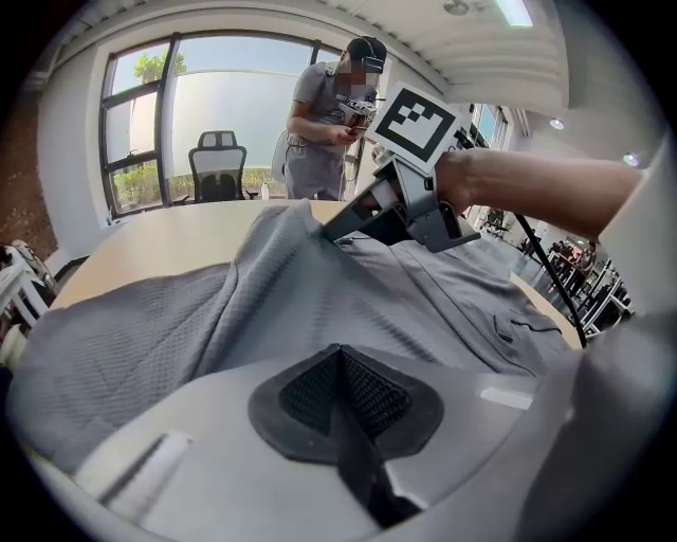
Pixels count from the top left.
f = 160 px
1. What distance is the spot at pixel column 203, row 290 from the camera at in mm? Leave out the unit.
119
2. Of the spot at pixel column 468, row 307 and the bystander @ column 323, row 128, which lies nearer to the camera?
spot at pixel column 468, row 307
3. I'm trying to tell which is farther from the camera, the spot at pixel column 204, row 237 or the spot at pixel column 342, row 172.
spot at pixel column 342, row 172
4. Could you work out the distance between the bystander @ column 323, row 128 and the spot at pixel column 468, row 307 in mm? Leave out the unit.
833
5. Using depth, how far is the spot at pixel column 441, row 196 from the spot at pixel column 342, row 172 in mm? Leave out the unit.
987
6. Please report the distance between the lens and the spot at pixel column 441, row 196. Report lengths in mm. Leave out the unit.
137
